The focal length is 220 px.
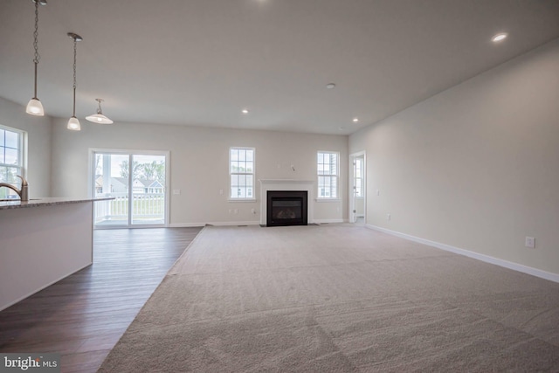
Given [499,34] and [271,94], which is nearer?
[499,34]

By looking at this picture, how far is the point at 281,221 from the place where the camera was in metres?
6.41

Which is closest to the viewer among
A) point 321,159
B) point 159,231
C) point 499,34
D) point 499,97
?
point 499,34

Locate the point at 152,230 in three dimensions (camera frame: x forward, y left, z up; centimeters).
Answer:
(557, 325, -112)

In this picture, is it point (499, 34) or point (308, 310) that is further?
point (499, 34)

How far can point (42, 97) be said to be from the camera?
13.9ft

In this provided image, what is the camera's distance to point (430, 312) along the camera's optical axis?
6.19ft

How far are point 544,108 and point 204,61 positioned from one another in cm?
436

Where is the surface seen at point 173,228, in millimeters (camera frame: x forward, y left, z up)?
(5805, 2833, -1119)

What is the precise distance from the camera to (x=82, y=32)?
2.46 meters

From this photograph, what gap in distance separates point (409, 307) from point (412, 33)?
2856 mm

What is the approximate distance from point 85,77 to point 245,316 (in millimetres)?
4306

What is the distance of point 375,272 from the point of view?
279 centimetres

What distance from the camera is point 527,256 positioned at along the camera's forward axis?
282 centimetres

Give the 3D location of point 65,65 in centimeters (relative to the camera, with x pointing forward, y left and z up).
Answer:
(313, 309, 174)

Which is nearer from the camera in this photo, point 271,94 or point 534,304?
point 534,304

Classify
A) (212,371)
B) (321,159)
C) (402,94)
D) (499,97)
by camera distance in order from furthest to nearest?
(321,159) > (402,94) > (499,97) > (212,371)

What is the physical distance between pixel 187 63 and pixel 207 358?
3376mm

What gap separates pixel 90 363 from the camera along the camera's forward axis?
4.36 feet

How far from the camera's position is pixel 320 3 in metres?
2.06

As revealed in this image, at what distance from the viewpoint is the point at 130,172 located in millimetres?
5871

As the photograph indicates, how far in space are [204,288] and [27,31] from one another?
3463 millimetres

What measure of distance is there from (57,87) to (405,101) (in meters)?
6.50
